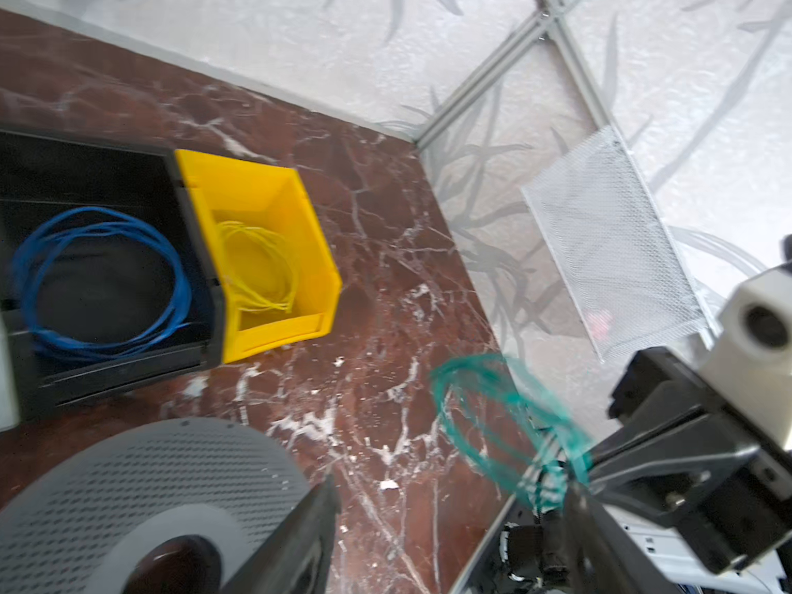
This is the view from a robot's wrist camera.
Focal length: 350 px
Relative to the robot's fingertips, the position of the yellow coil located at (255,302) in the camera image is higher.
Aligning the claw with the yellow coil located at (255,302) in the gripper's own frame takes 196 mm left and 74 mm down.
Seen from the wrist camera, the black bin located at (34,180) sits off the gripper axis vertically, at 47 mm up.
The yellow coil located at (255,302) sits 337 mm from the gripper's fingertips.
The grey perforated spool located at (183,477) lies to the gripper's left.
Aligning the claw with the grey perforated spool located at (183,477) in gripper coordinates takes 184 mm left and 124 mm down.
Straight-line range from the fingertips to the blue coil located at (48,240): 367 mm.
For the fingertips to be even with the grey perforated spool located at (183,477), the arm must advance 108 mm.
